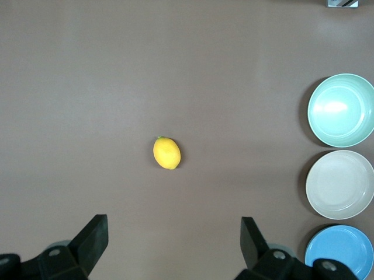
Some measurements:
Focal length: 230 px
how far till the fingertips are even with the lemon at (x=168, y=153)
About 41.5 cm.
